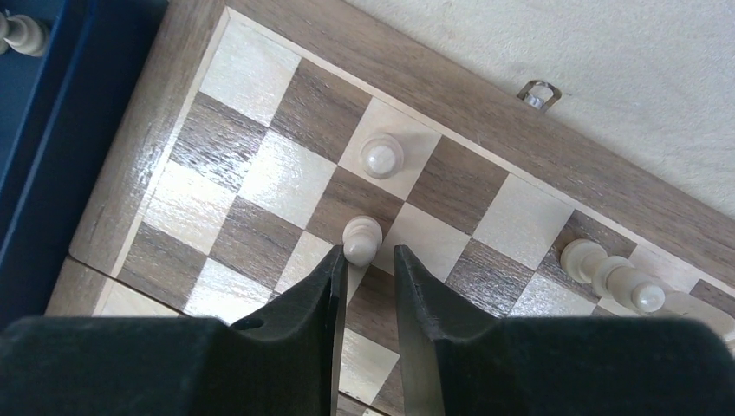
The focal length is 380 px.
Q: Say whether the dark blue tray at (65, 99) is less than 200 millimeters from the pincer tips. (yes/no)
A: yes
